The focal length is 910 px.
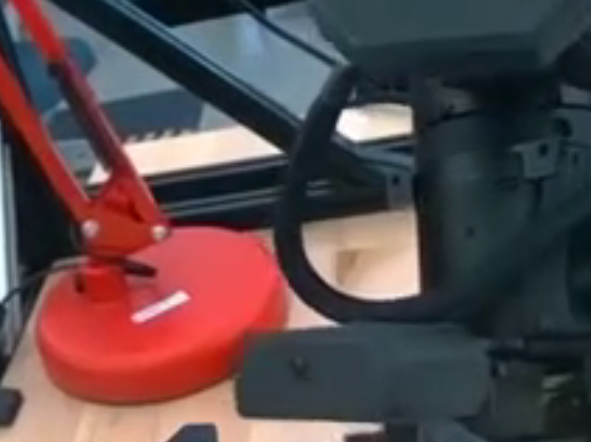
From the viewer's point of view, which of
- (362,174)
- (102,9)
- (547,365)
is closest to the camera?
(547,365)

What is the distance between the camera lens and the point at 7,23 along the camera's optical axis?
1.558 ft

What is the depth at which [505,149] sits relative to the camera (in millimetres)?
247

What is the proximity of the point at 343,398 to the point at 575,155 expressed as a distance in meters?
0.096

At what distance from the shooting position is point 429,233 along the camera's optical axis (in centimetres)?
26.0

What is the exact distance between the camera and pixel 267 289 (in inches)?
20.02

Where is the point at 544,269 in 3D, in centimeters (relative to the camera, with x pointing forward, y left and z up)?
(23.9, -6.4, -1.3)

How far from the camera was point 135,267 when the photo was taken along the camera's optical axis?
513mm

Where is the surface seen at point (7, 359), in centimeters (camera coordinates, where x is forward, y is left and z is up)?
(52.3, 17.1, -8.2)

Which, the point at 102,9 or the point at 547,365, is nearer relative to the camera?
the point at 547,365

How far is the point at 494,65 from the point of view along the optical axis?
19.4 cm

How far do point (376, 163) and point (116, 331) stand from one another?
214 mm

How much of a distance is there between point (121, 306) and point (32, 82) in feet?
0.428

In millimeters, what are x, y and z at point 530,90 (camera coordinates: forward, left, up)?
(246, -61, 33)

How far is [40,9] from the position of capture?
0.446 meters

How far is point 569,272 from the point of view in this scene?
240 millimetres

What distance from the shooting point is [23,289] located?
561 millimetres

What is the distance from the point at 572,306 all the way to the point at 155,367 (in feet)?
0.905

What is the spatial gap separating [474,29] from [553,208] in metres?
0.072

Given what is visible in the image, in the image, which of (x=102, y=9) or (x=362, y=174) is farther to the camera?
(x=362, y=174)

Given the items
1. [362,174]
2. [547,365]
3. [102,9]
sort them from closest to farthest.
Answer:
1. [547,365]
2. [102,9]
3. [362,174]

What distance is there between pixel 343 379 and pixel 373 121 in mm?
549
